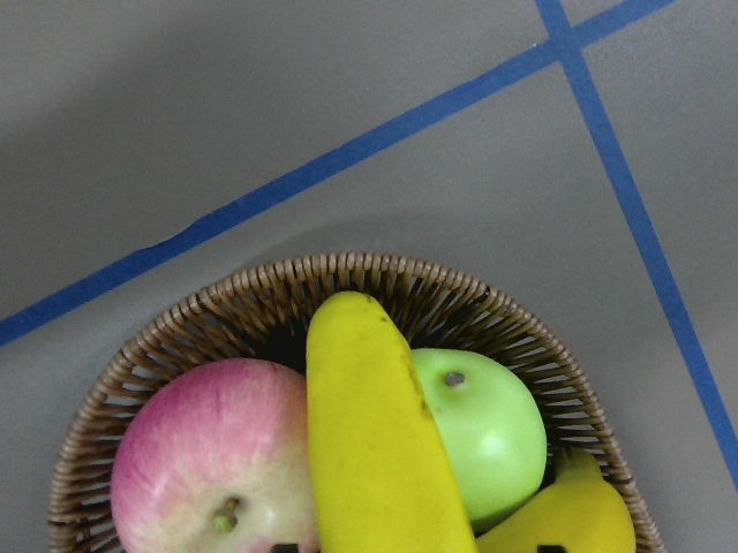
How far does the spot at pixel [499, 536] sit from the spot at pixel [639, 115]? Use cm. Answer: 18.8
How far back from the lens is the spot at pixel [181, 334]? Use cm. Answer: 19.8
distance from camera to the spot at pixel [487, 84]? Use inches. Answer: 9.1
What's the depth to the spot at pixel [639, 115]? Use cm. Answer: 23.8
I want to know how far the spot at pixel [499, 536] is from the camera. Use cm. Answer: 16.3
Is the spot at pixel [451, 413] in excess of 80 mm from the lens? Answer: Yep.
